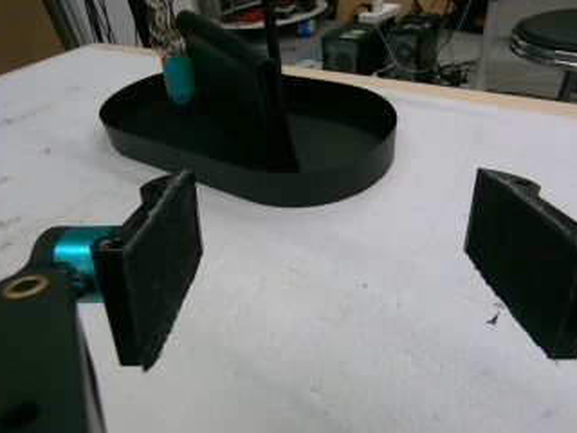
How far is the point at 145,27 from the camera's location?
4.474ft

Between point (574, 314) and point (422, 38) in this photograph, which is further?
point (422, 38)

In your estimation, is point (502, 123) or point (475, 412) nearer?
point (475, 412)

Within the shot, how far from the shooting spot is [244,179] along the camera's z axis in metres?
0.281

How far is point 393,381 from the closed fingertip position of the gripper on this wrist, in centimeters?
10.1

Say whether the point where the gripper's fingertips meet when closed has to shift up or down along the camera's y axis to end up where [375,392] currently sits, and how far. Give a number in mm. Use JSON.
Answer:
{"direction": "down", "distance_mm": 72}

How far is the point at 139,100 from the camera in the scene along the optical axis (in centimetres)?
43.8

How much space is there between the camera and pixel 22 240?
28.7 cm

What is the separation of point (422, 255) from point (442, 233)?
24 mm

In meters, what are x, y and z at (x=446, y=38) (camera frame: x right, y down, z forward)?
(0.945, -1.064, 2.300)

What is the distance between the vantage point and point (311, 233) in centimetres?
25.9

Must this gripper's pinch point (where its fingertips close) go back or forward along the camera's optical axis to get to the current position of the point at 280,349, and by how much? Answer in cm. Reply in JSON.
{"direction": "forward", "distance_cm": 8.4}

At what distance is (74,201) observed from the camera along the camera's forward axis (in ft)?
1.048

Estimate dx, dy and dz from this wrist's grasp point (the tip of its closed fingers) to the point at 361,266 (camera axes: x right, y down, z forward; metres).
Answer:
(0.031, 0.023, 0.120)

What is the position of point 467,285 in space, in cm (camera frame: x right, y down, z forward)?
(9.9, 3.8, 21.2)

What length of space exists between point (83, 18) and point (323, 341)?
2.061 meters

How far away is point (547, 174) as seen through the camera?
0.917 feet

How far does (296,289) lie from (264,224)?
0.206ft

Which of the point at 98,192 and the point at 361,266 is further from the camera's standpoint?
the point at 98,192

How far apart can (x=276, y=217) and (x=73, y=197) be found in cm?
17.5

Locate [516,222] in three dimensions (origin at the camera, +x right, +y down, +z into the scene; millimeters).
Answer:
(52, 1, 88)

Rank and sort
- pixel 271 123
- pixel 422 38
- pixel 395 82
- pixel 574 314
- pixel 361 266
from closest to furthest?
pixel 574 314 < pixel 361 266 < pixel 271 123 < pixel 395 82 < pixel 422 38

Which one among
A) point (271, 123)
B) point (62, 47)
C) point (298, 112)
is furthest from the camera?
point (62, 47)

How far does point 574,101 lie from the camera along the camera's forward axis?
5.388 ft

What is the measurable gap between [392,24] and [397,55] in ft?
0.625

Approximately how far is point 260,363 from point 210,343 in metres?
0.030

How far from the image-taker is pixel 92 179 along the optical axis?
0.343 meters
